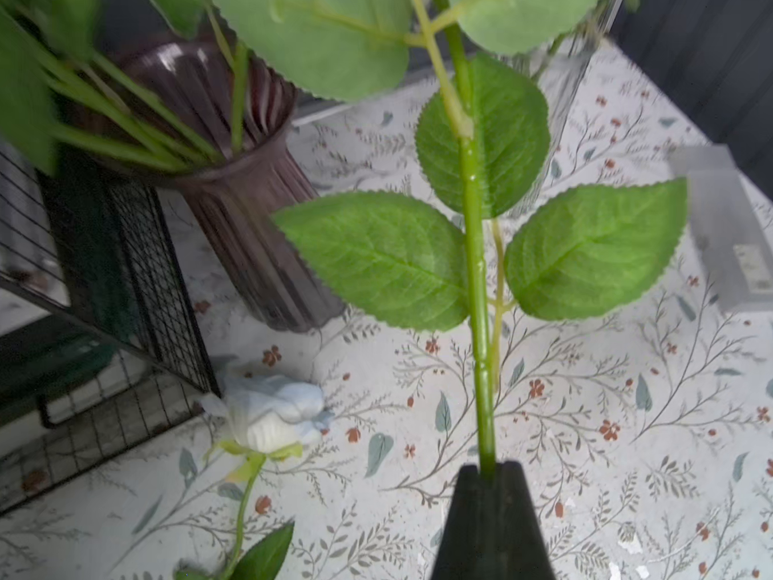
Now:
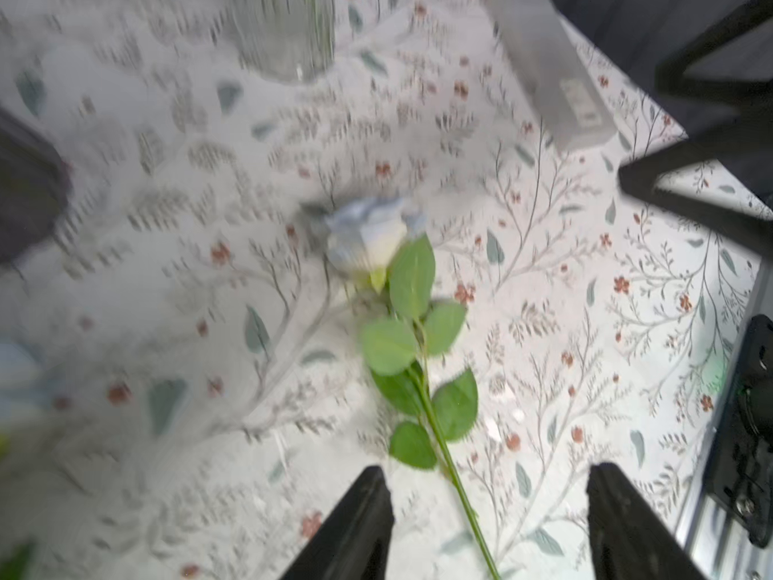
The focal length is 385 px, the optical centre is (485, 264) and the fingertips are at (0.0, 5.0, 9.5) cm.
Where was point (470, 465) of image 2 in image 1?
out of view
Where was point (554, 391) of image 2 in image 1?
[684, 561]
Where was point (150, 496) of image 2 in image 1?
[356, 521]
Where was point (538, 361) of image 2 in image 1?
[672, 522]
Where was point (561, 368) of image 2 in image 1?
[694, 538]
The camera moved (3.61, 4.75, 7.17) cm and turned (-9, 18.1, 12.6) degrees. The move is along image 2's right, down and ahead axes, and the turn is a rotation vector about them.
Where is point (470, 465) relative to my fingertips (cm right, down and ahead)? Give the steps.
In image 1: out of view, so can't triangulate
Estimated depth ≈ 28.4 cm
Right of the camera ≈ -1.1 cm
Down from the camera ≈ 13.9 cm
Offset = (right, down, depth) − fingertips = (-1.1, 13.9, 28.4) − (0.0, 5.0, 9.5) = (-1.1, 8.9, 18.9) cm
Is that point where the fingertips would close? no
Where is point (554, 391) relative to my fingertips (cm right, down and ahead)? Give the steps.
In image 1: (684, 561)
Lens distortion: small, but non-square pixels can throw off triangulation
Estimated depth ≈ 32.5 cm
Right of the camera ≈ 5.9 cm
Down from the camera ≈ 10.1 cm
Offset = (right, down, depth) − fingertips = (5.9, 10.1, 32.5) − (0.0, 5.0, 9.5) = (5.9, 5.1, 23.0) cm
Is that point where the fingertips would close? no
